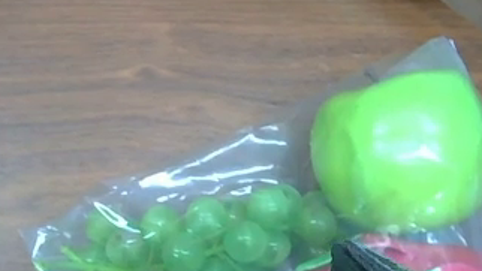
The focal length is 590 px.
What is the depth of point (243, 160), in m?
0.31
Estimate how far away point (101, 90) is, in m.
0.33
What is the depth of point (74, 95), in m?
0.33
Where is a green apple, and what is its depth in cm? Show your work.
Pixel: (404, 145)
Opposite edges: (382, 82), (430, 230)
Apparent size = sqrt((430 - 382)^2 + (230 - 82)^2) = 156 px
True size ≈ 6.4 cm
Distance = focal length * true size / apparent size = 590 * 6.4 / 156 = 24.2 cm
